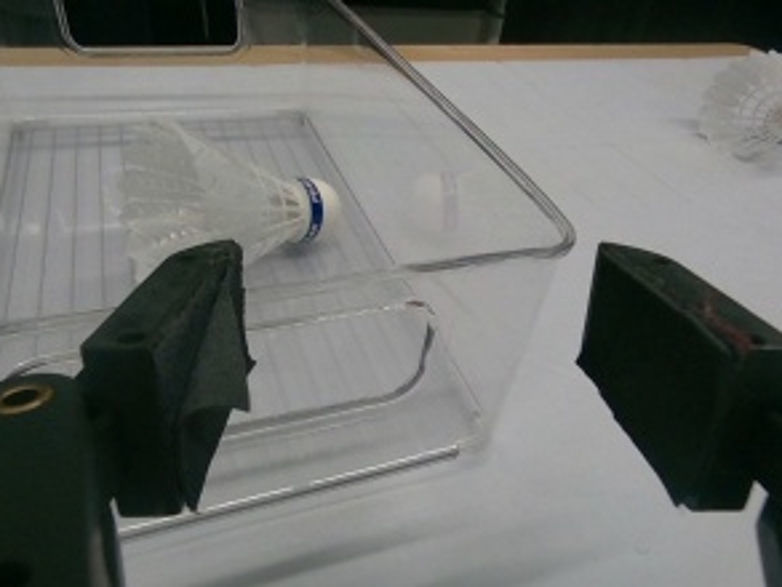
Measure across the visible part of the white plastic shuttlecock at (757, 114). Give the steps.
Real span: about 6.3 cm
Edge pixels: (728, 64), (775, 145)
Span in pixels = sqrt((775 - 728)^2 + (145 - 64)^2) = 94 px
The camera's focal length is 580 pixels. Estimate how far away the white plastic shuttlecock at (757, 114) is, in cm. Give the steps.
Depth = focal length * real span / span in pixels = 580 * 6.3 / 94 = 38.9 cm
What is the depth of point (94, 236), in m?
0.241
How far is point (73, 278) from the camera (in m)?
0.219
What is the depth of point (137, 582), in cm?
14.0
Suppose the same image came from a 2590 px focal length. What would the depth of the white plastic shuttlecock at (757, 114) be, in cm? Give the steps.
Depth = focal length * real span / span in pixels = 2590 * 6.3 / 94 = 173.6 cm
